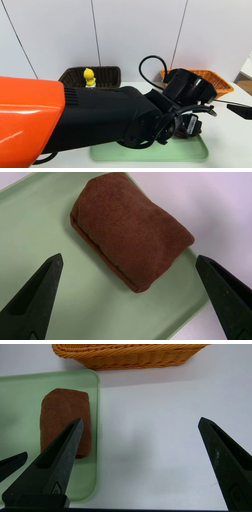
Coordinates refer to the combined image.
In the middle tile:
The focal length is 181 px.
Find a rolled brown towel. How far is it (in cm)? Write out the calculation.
Position in the image: (130, 227)
Endpoints: (85, 186), (168, 268)
Span in pixels = √((168 - 85)² + (268 - 186)²) = 117 px
Actual span ≈ 12.0 cm
Depth = focal length × actual span / span in pixels = 181 × 12.0 / 117 = 18.6 cm
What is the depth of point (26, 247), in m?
0.225
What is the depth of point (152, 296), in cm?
22.7
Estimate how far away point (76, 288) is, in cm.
22.1
